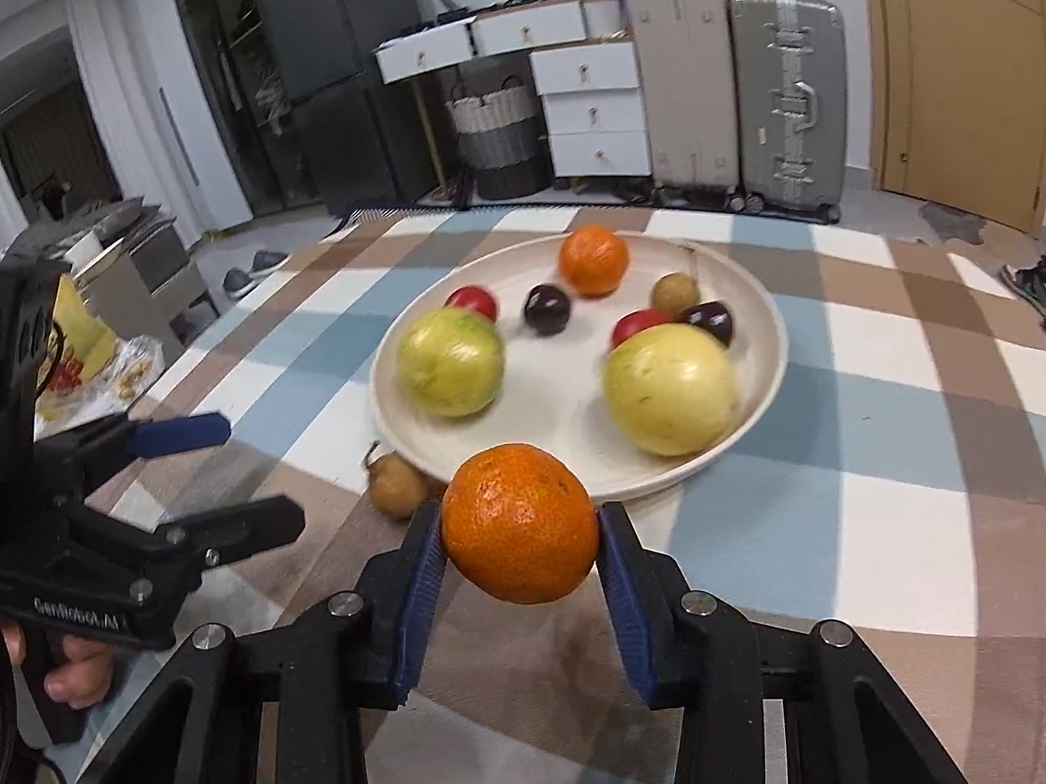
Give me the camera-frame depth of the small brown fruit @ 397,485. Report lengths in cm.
Roughly 17.5 centimeters
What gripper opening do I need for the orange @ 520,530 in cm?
Roughly 3.9 centimeters
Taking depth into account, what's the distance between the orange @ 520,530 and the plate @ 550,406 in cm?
Roughly 11.9 centimeters
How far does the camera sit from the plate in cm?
Roughly 21.5 centimeters
